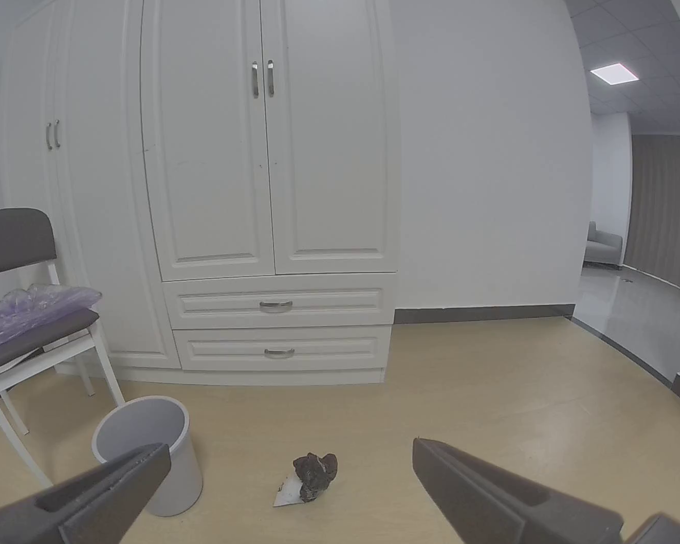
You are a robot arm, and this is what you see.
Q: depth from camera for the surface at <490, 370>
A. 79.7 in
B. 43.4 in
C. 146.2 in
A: B
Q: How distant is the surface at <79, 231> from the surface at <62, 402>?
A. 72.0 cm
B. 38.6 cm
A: A
